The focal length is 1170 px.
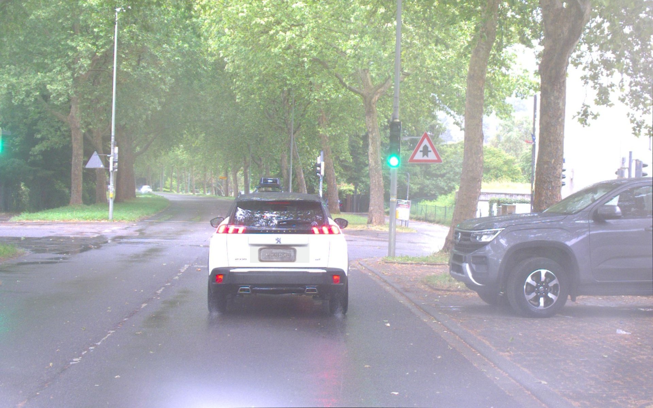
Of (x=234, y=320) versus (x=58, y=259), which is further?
(x=58, y=259)

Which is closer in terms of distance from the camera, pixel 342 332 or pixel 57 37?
pixel 342 332

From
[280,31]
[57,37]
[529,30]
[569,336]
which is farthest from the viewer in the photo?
[57,37]

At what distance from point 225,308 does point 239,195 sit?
4.39 feet

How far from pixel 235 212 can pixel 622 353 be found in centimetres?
485

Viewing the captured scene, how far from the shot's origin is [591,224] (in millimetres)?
14745

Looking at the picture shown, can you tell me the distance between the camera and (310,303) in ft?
46.0

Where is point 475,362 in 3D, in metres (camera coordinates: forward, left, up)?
(10.84, -1.41, -1.51)

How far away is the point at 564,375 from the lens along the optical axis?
9939 millimetres

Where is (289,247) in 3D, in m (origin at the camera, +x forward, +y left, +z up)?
(13.86, 0.41, -0.56)

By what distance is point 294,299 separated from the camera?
556 inches

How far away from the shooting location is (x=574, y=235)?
14.7 m

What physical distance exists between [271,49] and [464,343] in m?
36.9

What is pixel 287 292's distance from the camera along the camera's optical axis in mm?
13870

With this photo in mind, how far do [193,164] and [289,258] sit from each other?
1594mm

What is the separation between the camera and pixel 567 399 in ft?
29.1

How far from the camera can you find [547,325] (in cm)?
1383

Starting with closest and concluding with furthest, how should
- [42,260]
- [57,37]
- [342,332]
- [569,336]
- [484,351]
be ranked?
[484,351] < [569,336] < [342,332] < [42,260] < [57,37]

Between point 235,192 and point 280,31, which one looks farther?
point 280,31

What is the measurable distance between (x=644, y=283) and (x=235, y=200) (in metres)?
5.27

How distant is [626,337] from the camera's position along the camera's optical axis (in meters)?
12.8

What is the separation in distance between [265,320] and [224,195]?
1.56m

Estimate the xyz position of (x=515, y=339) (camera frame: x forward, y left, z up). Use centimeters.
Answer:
(1248, -205, -148)
